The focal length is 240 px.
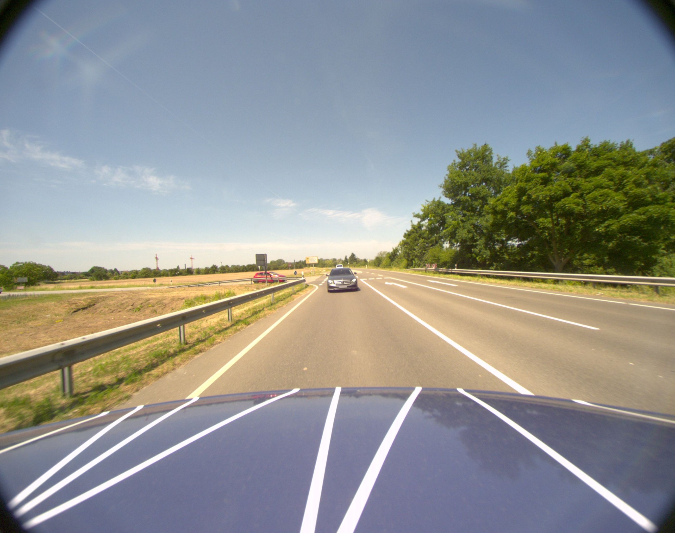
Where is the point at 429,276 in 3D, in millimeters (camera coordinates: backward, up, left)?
(-25665, -784, -9804)

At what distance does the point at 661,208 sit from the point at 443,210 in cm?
1331

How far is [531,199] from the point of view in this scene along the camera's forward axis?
13.4 m

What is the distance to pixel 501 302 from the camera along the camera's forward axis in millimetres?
9229

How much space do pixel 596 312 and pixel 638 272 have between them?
35.4 ft

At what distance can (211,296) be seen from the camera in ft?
74.0

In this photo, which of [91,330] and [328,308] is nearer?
[328,308]

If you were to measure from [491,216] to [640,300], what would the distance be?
12.4m

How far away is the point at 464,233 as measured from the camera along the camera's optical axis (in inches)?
784

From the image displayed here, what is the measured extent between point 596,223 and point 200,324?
17006 mm

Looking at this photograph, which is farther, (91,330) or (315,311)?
(91,330)

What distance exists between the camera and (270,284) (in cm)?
2615

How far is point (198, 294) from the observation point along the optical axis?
24.0 meters

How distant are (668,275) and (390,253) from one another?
5182cm

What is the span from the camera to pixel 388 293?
13.3 metres

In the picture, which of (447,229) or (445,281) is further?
(447,229)

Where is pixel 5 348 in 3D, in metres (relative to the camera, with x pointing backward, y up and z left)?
(-14.13, -4.75, 19.89)

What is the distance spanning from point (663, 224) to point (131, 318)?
3363 centimetres

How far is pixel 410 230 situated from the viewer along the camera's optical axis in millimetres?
42304

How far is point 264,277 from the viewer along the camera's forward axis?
27839 millimetres

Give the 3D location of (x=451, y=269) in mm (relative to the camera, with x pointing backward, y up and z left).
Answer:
(-27846, -2, -13230)

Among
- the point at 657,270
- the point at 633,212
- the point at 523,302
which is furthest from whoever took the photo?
the point at 657,270

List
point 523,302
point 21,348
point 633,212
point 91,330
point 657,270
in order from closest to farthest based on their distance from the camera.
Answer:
point 523,302 → point 633,212 → point 657,270 → point 21,348 → point 91,330
